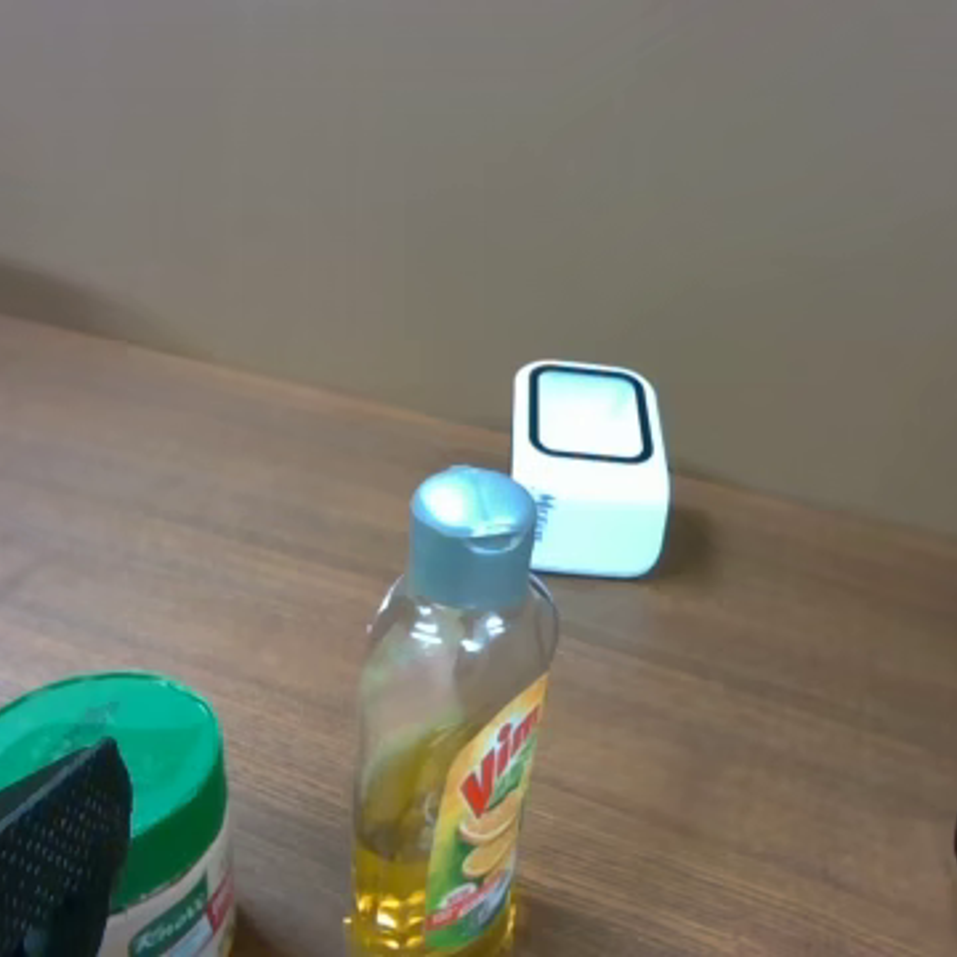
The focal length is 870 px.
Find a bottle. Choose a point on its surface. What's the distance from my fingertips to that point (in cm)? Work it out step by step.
Where the fingertips would meet: at (542, 793), depth ~ 9.5 cm
Bottle: at (466, 620), depth ~ 20.9 cm
Forward = object depth - fingertip depth = 20.9 - 9.5 = 11.4 cm
Right of the fingertips ~ -1.9 cm
Down from the fingertips ~ 0.0 cm
Straight-line distance = sqrt(forward**2 + right**2 + down**2) = sqrt(11.4**2 + (-1.9)**2 + 0.0**2) = 11.6 cm
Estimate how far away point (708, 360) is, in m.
0.60
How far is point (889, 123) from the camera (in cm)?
50.5
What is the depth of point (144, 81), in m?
0.64
